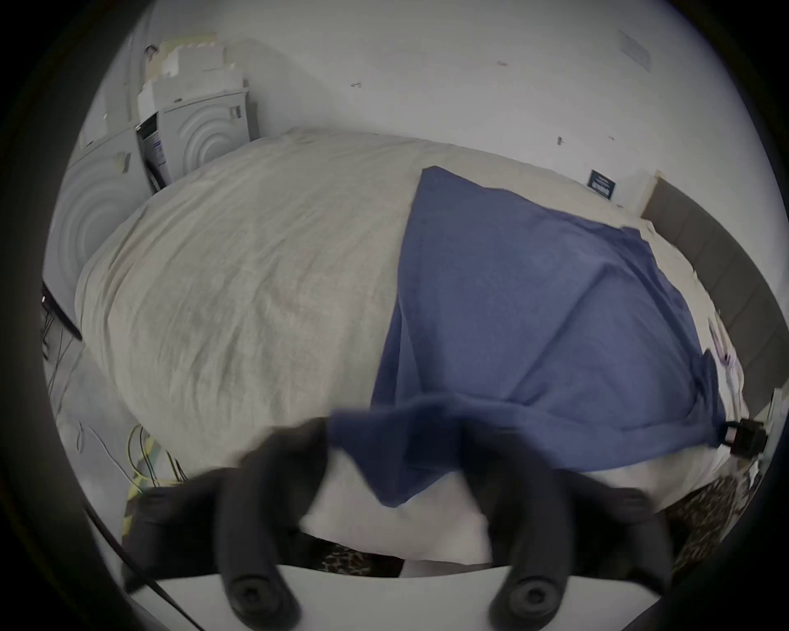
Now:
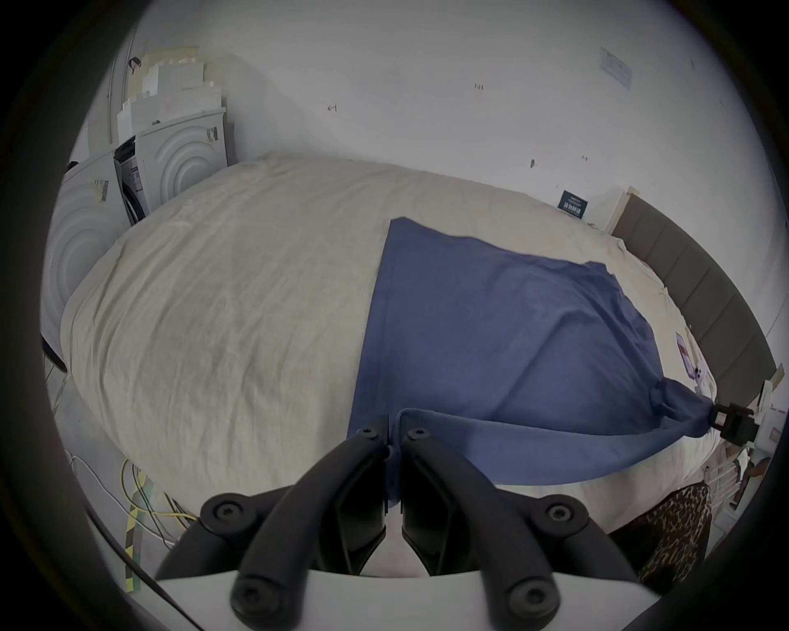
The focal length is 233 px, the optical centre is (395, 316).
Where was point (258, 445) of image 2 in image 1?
[261, 361]
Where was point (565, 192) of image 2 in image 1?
[593, 172]
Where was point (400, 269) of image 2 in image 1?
[435, 205]
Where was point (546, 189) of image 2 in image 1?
[574, 167]
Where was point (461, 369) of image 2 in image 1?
[509, 293]
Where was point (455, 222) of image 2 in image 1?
[487, 179]
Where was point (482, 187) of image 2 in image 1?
[511, 160]
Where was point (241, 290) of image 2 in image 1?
[265, 220]
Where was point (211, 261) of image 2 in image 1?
[235, 203]
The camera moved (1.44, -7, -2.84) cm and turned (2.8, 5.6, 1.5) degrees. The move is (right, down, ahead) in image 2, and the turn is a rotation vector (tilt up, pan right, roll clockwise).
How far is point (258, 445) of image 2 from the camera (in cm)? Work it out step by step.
Same point in image 1: (261, 361)
Lens distortion: too large to triangulate
Estimated depth ≈ 15.6 cm
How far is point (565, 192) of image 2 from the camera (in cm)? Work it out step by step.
Same point in image 1: (593, 172)
Lens distortion: too large to triangulate
Estimated depth ≈ 87.4 cm
